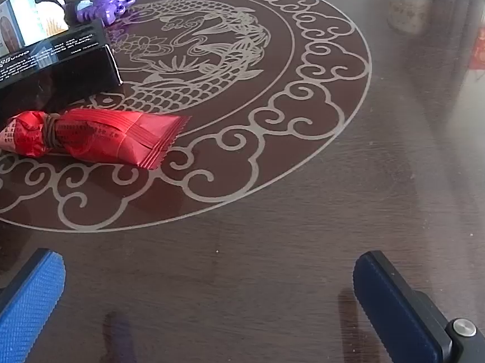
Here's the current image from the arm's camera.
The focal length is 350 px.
Considering only the image's vertical axis, the way the black box near (71, 65) lies from the purple plastic toy is down.
To reach the horizontal middle of the picture, the red packet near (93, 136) must slide right.
Toward the red packet, the purple plastic toy must move in the image in this vertical direction: down.
the red packet is the destination; in depth from the camera, the purple plastic toy goes closer
